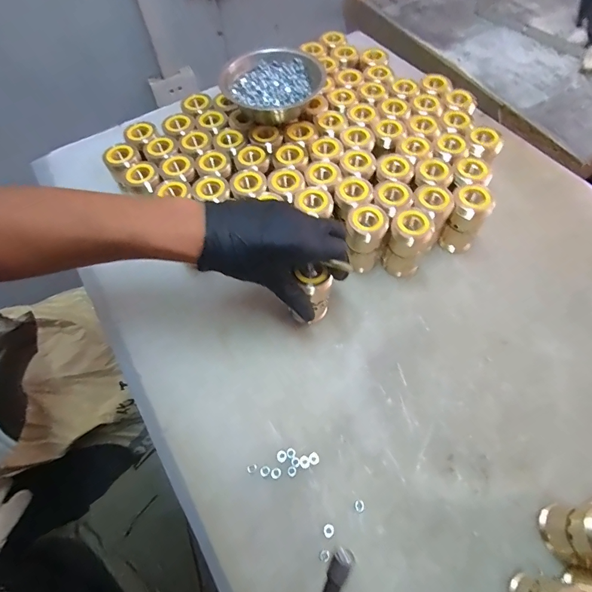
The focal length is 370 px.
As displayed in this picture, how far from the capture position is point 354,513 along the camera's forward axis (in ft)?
1.010

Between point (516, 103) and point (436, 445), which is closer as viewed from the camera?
point (436, 445)

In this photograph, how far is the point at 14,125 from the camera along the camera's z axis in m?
0.559

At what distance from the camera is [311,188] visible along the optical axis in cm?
40.7

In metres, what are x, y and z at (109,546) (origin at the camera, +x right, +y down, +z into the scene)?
(-0.213, 0.287, 0.427)

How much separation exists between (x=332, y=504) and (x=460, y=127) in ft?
1.443

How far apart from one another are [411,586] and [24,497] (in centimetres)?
58.4

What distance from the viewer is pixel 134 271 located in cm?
43.0

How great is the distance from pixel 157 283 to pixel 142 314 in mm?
40

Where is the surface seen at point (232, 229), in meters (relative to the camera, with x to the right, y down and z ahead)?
(-0.050, -0.053, 0.297)

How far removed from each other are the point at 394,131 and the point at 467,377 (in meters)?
0.297

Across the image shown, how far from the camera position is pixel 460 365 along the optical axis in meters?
0.374

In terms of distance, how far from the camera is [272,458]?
0.332 meters

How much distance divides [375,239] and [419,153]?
0.441 feet

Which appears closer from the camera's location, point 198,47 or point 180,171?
point 180,171

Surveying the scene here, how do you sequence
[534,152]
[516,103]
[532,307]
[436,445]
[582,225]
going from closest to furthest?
[436,445] < [532,307] < [582,225] < [534,152] < [516,103]

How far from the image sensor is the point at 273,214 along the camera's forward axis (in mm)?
311

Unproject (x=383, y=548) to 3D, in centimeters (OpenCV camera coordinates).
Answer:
(7.0, 20.1, 29.7)

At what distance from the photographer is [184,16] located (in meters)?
0.699

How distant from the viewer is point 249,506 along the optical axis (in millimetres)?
317

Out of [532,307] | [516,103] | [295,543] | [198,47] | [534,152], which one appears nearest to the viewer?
[295,543]
